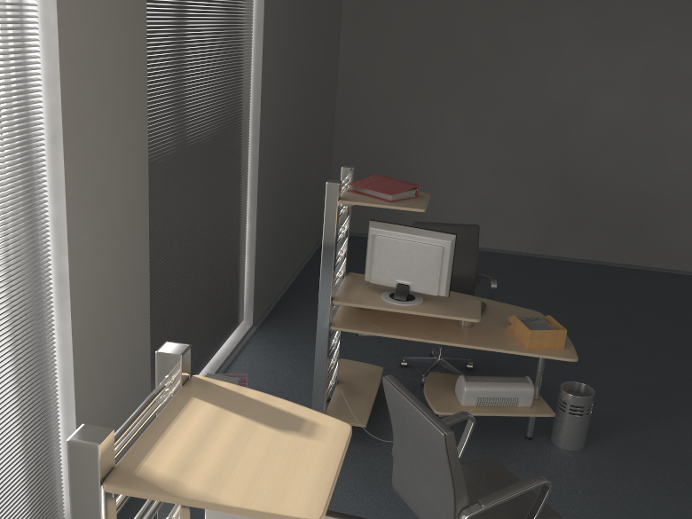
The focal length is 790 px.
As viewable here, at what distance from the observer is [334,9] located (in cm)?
802

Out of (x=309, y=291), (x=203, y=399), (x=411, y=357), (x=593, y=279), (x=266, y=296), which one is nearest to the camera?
(x=203, y=399)

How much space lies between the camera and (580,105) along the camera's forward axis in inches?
326

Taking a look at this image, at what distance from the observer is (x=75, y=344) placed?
10.8 feet

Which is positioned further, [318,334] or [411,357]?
[411,357]

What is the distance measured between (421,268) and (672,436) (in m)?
2.09

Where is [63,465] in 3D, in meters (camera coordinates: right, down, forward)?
(-1.25, 0.91, 3.45)

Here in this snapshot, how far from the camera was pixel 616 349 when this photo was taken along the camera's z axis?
20.9 ft

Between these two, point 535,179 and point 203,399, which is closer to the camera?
point 203,399

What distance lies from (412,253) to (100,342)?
1.80 metres

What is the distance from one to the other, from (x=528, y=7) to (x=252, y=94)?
376 cm

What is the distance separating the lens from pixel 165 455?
175cm

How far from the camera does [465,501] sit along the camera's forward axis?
2945 mm

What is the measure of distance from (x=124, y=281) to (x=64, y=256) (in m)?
0.58

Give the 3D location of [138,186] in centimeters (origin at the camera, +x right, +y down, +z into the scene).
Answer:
(-99, -35, 376)

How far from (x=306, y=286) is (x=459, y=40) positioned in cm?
313

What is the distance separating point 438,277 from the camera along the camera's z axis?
4.45 m

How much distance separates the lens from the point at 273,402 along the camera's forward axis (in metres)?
2.03

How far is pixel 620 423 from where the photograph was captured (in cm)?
517

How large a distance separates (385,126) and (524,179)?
5.34 feet

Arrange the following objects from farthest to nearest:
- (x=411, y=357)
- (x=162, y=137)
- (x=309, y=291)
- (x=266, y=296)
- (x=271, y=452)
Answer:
(x=309, y=291) > (x=266, y=296) > (x=411, y=357) > (x=162, y=137) > (x=271, y=452)

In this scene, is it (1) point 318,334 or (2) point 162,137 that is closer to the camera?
(2) point 162,137

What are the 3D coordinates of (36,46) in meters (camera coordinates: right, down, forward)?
(-1.12, -0.77, 2.88)
